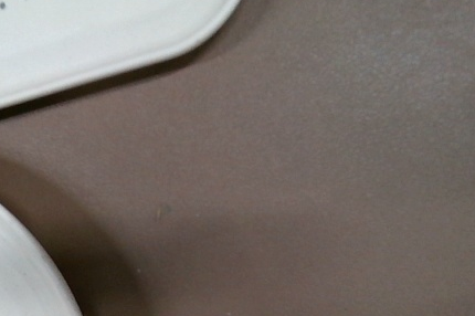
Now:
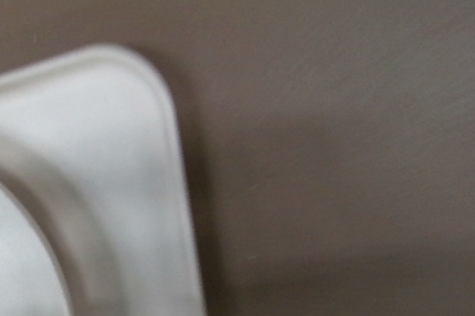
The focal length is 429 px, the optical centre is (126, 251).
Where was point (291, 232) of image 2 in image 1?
out of view
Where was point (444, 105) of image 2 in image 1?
out of view
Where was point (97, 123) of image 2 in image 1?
out of view
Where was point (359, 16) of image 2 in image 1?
out of view
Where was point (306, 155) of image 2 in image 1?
out of view
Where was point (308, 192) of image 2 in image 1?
out of view
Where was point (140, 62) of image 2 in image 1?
out of view
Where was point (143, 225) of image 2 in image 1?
out of view
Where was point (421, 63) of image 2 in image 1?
out of view
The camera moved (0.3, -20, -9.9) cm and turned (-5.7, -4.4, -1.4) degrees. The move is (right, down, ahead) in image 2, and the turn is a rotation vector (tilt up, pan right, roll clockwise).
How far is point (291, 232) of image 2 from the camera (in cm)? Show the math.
Match in image 1: out of view, so can't triangulate
Estimated depth ≈ 18.7 cm
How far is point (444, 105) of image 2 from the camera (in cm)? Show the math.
Match in image 1: out of view, so can't triangulate
Estimated depth ≈ 15.5 cm
